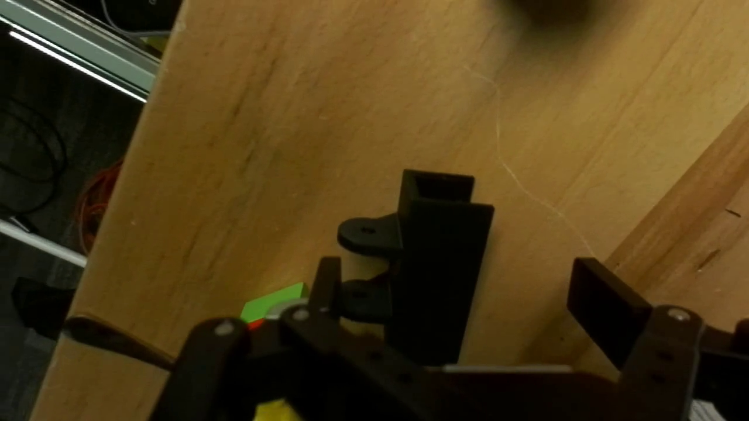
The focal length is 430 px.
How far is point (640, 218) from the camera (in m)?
0.199
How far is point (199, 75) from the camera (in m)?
0.167
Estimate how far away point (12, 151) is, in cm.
112.9
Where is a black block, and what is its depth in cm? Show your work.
Position in the image: (442, 262)
Opposite edges: (339, 244), (478, 278)
Size in the image = √((478 - 339)² + (278 - 244)²) = 143 px
Physical size ≈ 5.6 cm
Depth = focal length · physical size / size in the image = 430 · 5.6 / 143 = 16.8 cm
